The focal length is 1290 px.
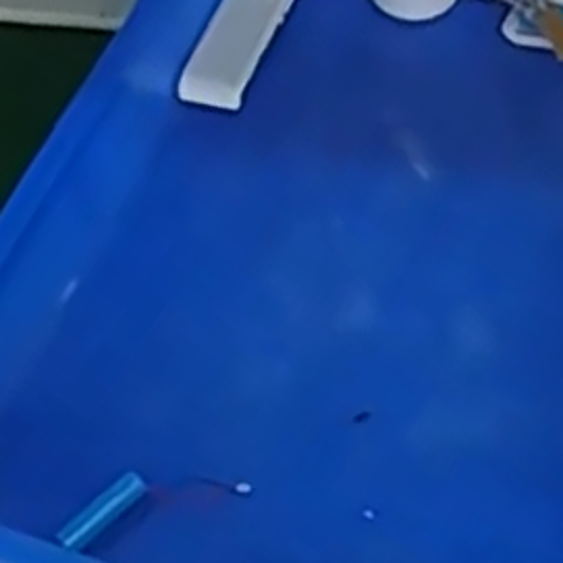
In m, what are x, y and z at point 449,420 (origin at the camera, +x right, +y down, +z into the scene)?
(0.084, 0.070, 0.644)

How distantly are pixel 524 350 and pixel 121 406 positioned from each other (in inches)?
8.21

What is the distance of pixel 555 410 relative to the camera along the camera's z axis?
2.110ft

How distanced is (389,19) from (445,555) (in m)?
0.351

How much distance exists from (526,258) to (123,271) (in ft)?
0.716

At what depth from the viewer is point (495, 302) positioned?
0.686 m

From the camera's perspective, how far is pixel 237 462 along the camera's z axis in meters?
0.637

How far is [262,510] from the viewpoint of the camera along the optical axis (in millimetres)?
625

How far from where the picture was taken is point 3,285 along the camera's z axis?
2.063 ft

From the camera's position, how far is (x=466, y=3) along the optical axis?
31.47 inches

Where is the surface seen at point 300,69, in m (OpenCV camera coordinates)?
(0.011, -0.125, 0.782)

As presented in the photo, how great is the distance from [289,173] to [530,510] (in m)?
0.242

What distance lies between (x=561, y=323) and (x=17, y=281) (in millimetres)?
279

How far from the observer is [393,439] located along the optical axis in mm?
641

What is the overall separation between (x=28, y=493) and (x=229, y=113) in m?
0.261

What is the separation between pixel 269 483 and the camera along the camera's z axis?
0.631 m

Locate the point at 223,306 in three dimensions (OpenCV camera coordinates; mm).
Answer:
(-31, 14, 685)

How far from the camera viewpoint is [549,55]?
778mm
